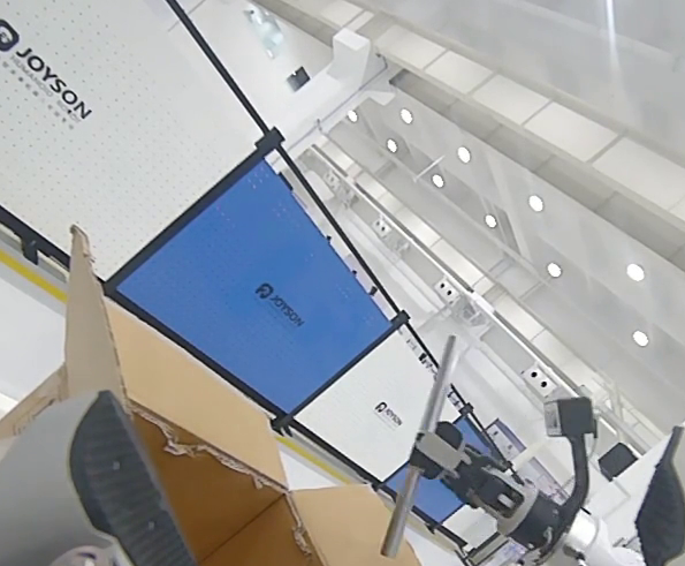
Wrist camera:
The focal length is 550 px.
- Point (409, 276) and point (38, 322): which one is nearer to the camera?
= point (38, 322)
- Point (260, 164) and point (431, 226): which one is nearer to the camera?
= point (260, 164)
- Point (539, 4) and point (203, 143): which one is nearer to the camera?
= point (203, 143)
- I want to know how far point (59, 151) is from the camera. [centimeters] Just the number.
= 238
